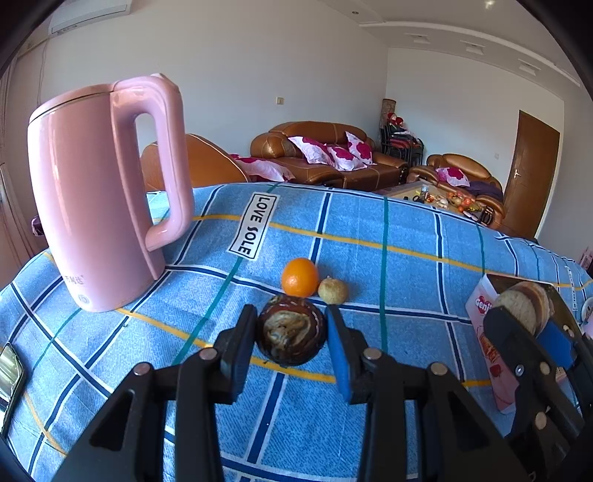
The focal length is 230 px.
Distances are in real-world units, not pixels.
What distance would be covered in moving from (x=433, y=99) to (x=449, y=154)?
113.1 centimetres

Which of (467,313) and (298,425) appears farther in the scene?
(467,313)

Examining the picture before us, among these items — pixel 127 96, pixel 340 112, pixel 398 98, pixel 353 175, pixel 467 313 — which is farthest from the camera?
pixel 398 98

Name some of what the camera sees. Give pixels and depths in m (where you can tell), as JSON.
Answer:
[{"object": "small yellowish fruit", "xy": [333, 291], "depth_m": 0.206}, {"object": "tall pink kettle", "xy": [96, 192]}, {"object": "dark brown round fruit", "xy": [289, 335], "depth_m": 0.101}]

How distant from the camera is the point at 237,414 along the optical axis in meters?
0.121

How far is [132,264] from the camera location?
0.628 feet

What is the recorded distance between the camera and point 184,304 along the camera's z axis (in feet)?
0.656

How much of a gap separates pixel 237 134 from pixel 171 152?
91.61 inches

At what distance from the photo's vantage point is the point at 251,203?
28.7 cm

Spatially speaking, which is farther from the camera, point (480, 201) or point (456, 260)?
point (480, 201)

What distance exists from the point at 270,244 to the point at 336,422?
193 mm

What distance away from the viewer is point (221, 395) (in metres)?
0.065

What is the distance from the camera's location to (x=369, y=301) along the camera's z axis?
217 mm

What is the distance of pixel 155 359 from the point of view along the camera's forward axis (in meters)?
0.143

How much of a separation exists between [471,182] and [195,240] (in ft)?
12.080

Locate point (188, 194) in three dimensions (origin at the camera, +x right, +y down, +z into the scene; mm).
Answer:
(-93, -55, 189)

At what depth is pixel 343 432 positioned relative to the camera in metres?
0.113

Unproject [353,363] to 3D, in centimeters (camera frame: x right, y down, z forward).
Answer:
(2.4, 4.1, 7.5)
